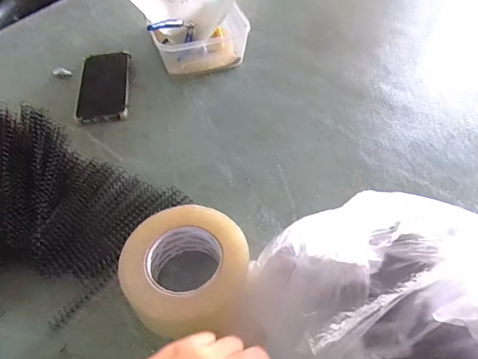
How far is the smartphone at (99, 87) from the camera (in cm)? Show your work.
Edges: (103, 53), (103, 121)
Actual span across the line of sight ≈ 11.2 cm
Apparent span = 121 - 53 = 68 px
Focal length ≈ 410 px
Distance from the camera = focal length × actual span / apparent span = 410 × 11.2 / 68 = 67.5 cm
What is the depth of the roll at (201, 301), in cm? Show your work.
Edges: (182, 205), (182, 337)
Actual span across the line of sight ≈ 13.8 cm
Apparent span = 337 - 205 = 132 px
Distance from the camera = focal length × actual span / apparent span = 410 × 13.8 / 132 = 42.9 cm
